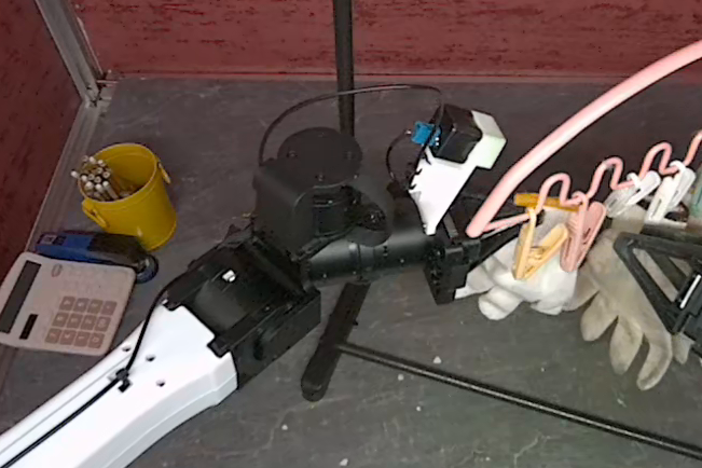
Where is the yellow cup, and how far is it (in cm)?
(128, 192), 94.8 cm
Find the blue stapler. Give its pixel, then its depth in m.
(120, 251), 0.975 m
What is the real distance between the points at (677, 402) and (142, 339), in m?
0.654
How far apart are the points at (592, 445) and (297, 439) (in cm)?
33.2
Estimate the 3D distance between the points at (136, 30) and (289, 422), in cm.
64.9
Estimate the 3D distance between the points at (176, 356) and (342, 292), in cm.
50.1
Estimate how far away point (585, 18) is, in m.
1.162
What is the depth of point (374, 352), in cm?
94.3
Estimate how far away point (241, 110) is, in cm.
120.2
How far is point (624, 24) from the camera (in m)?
1.173
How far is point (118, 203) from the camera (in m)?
0.942
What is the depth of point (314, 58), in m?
1.237
